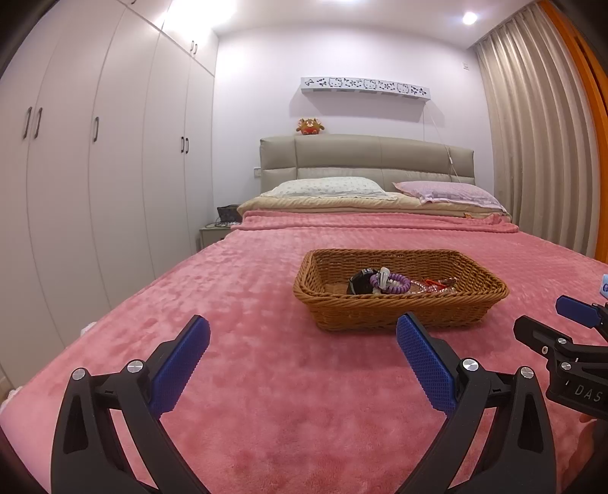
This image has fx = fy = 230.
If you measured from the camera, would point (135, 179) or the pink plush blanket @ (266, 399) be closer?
The pink plush blanket @ (266, 399), it seems.
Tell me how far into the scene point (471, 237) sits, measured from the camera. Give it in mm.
Depth: 818 millimeters.
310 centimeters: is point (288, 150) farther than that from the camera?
Nope
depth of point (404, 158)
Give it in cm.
Point (404, 158) sits about 164.6 centimeters away.
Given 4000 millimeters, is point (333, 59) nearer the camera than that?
Yep
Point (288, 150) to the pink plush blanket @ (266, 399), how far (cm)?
Just about 178.8 centimeters.
